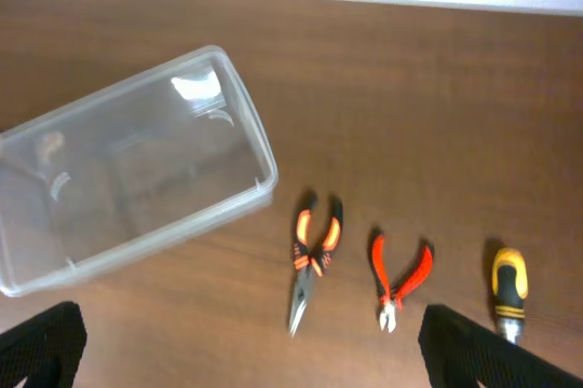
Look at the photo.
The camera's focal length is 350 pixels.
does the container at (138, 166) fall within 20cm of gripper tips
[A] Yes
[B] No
B
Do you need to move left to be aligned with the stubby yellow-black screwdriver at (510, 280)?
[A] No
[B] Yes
A
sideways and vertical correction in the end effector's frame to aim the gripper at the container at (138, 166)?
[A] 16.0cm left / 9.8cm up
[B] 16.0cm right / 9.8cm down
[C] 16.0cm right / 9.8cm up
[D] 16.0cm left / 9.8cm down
D
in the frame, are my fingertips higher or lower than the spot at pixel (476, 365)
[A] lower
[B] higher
B
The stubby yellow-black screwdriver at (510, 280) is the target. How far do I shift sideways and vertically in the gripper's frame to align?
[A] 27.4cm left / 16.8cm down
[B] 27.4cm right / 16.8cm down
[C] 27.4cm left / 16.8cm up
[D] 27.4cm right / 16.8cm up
B
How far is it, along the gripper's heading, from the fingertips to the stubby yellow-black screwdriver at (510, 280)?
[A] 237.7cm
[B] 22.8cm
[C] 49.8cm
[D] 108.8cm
B
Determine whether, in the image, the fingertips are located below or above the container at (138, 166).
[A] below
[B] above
A
